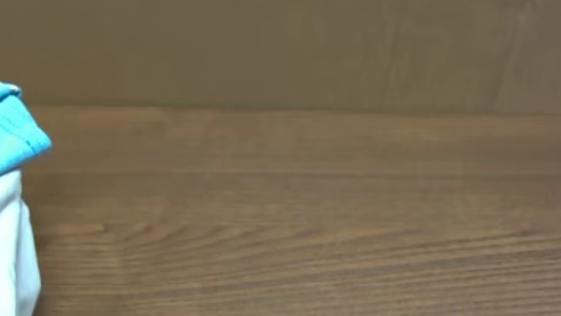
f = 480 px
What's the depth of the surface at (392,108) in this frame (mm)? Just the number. 646
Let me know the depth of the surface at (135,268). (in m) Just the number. 0.340
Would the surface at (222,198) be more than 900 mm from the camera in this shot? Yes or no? No
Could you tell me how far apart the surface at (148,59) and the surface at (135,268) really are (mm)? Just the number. 313
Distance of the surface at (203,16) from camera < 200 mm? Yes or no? No
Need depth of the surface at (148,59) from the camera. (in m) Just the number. 0.572
